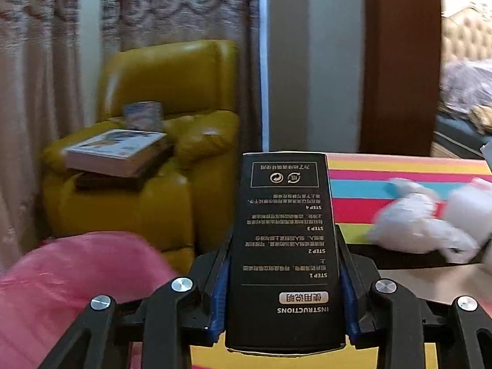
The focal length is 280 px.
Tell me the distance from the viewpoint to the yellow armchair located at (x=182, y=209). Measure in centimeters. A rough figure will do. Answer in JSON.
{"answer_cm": 88}

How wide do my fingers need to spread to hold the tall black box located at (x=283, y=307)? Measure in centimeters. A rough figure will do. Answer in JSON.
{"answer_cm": 4}

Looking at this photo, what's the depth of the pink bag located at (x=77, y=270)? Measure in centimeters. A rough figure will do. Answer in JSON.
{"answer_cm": 24}

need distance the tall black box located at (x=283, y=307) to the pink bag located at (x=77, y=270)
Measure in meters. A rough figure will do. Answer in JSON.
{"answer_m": 0.31}

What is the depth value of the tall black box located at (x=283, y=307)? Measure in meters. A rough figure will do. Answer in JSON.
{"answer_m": 0.08}

